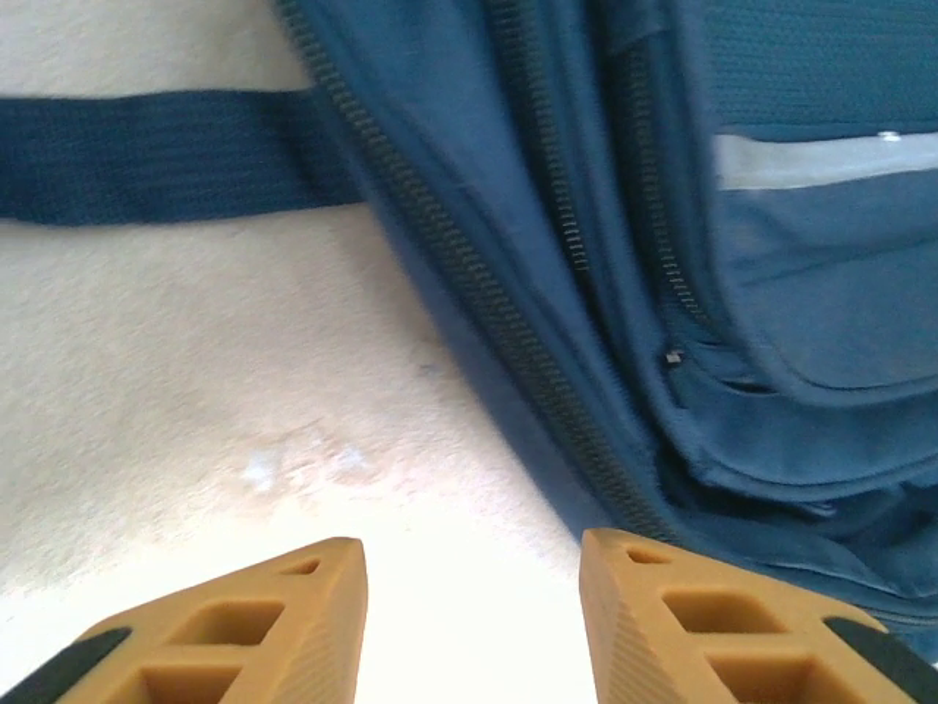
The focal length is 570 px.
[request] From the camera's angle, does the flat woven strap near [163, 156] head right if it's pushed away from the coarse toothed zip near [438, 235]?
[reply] no
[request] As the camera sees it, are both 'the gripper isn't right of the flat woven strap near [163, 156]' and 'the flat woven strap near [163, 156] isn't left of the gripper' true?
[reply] no
